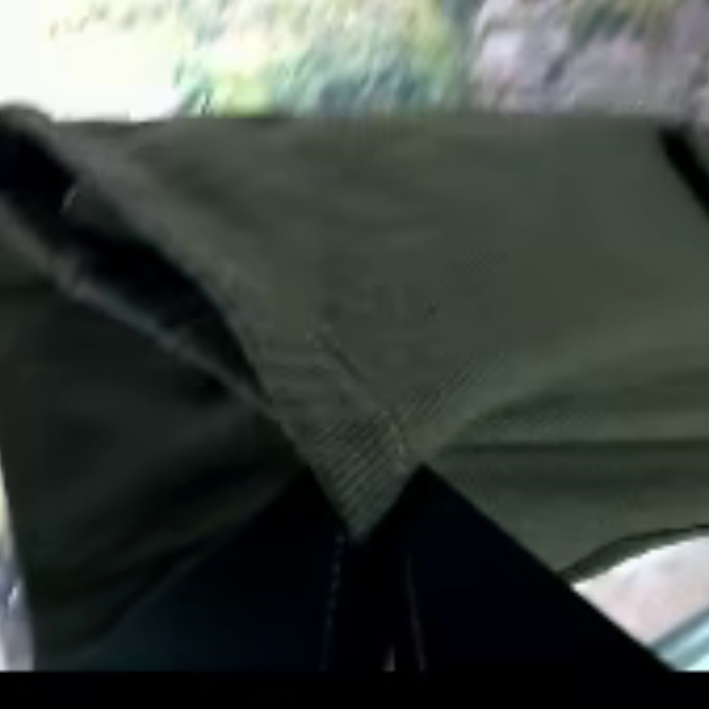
Q: How far away does the point at (505, 35) sit from the point where this was shot in metres?
A: 0.464 metres.
Q: Judging from the image, how far is the point at (362, 81) from the point at (48, 94) in metres?
A: 0.135 metres.
Q: what is distance of the point at (362, 81) to the camera
(in metres)
A: 0.416 metres.
Q: Which is the closer of the two, the point at (48, 94) or the point at (270, 77)?
A: The point at (48, 94).
Q: i need the depth for the point at (471, 81)
(in metres)
A: 0.452 metres.
Q: the point at (270, 81) further from lens than the point at (685, 44)
Write 1 for yes and 0 for no.
A: 0
Q: distance between the point at (685, 44) and the point at (270, 77) in metres?
A: 0.270 metres.
Q: How much is the distance from the point at (471, 81) to the point at (505, 35) in metres?
A: 0.032 metres.
